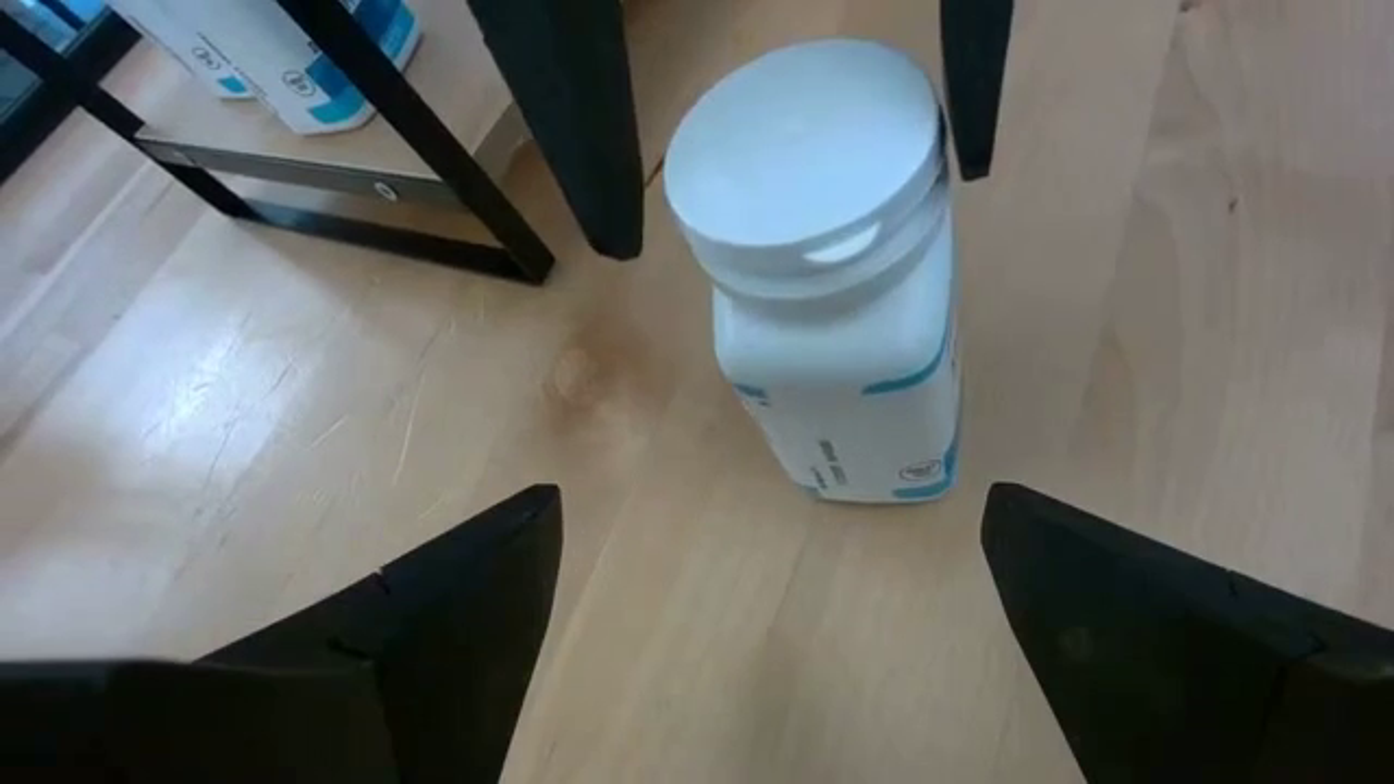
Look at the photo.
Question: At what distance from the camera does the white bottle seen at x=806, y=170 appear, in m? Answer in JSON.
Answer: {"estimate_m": 0.094}

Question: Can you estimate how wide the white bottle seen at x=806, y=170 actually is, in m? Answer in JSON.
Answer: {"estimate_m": 0.035}

